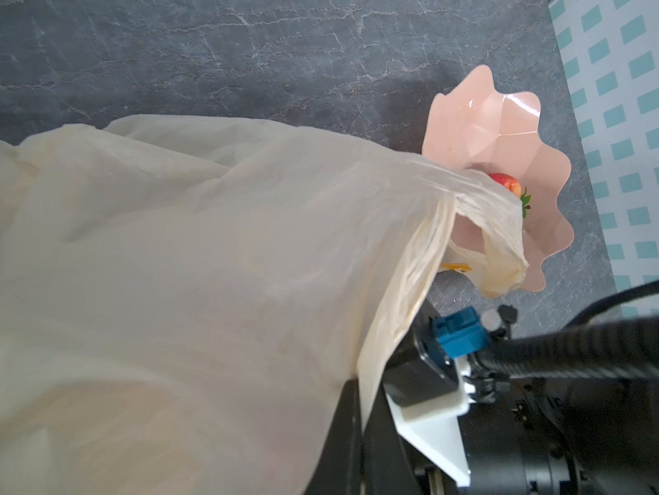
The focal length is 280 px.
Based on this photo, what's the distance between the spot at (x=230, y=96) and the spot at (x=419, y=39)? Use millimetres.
They're about 272 millimetres apart.
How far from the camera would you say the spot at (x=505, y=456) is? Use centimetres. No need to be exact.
It's about 14 centimetres away.
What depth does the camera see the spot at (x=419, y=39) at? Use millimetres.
The spot at (x=419, y=39) sits about 366 millimetres away.
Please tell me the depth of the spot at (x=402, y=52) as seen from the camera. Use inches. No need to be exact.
14 inches from the camera.
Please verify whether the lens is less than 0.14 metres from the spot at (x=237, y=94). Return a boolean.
False
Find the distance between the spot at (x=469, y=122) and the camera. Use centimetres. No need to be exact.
The depth is 34 centimetres.
